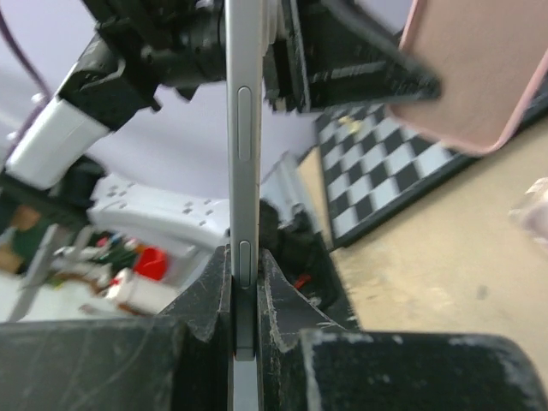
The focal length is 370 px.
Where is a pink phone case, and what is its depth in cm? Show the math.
Location: (485, 42)
Endpoints: (402, 37), (540, 82)
Apparent size = √((540 - 402)² + (82 - 37)²) = 145 px
Actual size ≈ 7.4 cm
Distance from the camera = focal length × actual size / apparent size = 370 × 7.4 / 145 = 18.9 cm
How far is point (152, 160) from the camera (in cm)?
80.0
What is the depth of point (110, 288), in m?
0.964
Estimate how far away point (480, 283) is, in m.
0.353
